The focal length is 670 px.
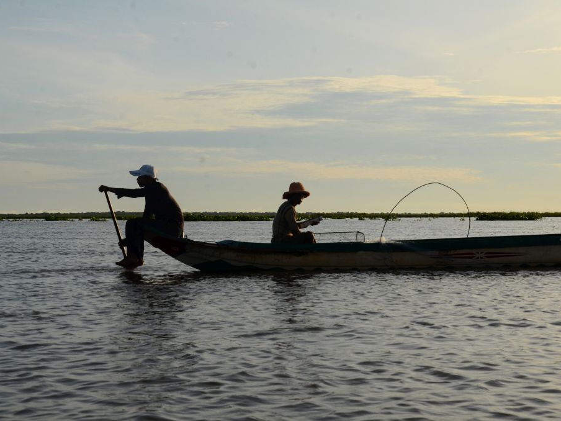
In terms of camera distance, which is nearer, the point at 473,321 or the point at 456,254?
the point at 473,321

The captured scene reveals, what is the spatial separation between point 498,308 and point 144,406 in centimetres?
729

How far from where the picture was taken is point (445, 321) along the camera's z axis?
1005cm

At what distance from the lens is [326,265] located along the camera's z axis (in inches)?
697

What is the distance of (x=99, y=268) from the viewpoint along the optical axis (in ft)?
66.9

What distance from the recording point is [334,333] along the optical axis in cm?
910

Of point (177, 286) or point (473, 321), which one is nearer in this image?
point (473, 321)

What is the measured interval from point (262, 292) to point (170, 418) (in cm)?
848

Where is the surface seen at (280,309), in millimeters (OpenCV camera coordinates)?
(-6, 1700, 11430)

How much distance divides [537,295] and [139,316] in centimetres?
765

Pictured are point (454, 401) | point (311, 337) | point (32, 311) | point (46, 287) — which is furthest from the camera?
point (46, 287)

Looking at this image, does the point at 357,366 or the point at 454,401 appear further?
the point at 357,366

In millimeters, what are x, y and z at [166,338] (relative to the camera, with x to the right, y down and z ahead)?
(-1533, 1717, 8950)

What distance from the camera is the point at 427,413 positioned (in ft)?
18.4

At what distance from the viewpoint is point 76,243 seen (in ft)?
126

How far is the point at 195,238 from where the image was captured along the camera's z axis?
4165 centimetres

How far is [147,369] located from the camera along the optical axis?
719cm

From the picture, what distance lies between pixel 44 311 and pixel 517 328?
7.71m

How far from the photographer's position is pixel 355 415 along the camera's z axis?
5595 mm

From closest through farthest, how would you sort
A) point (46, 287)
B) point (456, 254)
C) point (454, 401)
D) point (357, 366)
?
point (454, 401) < point (357, 366) < point (46, 287) < point (456, 254)

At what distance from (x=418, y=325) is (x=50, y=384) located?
533cm

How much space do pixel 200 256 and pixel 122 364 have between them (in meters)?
10.3

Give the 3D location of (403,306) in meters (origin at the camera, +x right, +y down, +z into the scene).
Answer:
(2.14, 1.68, 11.66)
